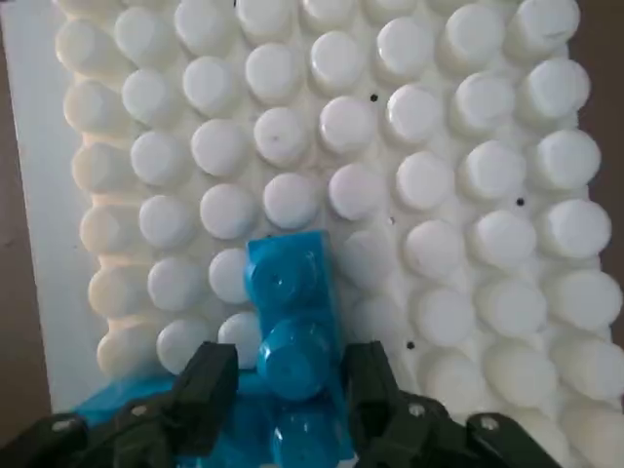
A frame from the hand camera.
**Camera-to-spot at (202, 255) range? Tell me briefly.**
Roughly 18.5 cm from the viewpoint.

**Tell me how far into the scene the blue block at (291, 303) sits, measured from the camera. Answer in a sentence.**
The depth is 14.3 cm.

**What's the range from the camera to the spot at (598, 235)? Tell me briefly.**
Roughly 16.4 cm from the viewpoint.

**What's the camera depth reading for the spot at (499, 409)? Tell me briefly.**
Estimated at 17.4 cm.

